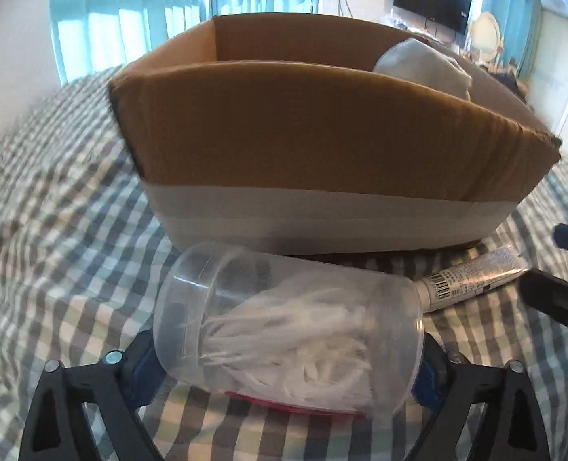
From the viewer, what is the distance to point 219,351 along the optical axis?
0.069m

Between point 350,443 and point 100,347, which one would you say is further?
point 100,347

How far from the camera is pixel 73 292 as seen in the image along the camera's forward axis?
0.104 meters

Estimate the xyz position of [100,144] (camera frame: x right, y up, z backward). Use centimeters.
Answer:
(-17.6, 8.4, -18.1)

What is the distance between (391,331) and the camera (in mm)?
71

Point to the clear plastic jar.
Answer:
(289,323)

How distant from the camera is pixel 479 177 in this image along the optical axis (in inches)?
3.15

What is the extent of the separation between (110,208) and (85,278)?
0.062 meters

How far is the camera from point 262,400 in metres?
0.073

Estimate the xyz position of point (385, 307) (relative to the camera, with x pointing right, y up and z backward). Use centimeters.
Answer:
(3.4, -2.6, -7.5)

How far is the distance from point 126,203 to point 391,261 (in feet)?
0.628

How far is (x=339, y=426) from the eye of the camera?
79mm

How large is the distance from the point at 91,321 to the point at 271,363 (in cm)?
10.6

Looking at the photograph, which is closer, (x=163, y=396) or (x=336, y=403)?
(x=336, y=403)

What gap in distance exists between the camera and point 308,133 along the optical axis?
6.7 centimetres

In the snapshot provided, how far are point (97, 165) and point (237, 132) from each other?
180 millimetres

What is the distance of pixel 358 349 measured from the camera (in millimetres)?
71

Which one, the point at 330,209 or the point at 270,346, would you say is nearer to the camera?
the point at 270,346
